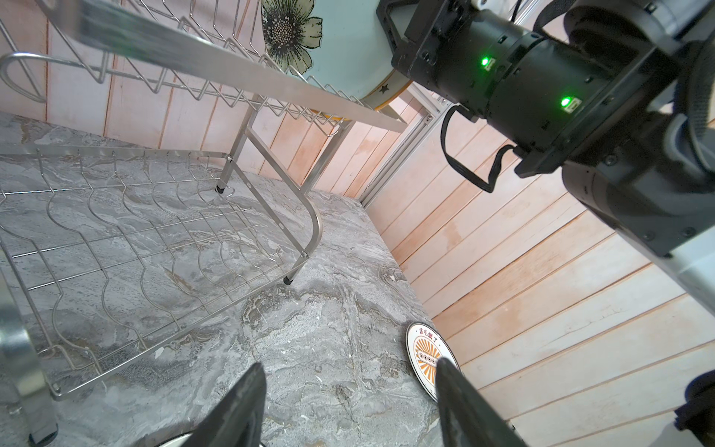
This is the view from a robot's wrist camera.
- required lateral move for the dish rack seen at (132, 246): left
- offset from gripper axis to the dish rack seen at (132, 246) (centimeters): left by 30.0 and down by 8.7
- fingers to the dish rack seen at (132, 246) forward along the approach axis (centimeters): 23.4
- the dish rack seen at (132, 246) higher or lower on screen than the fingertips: higher
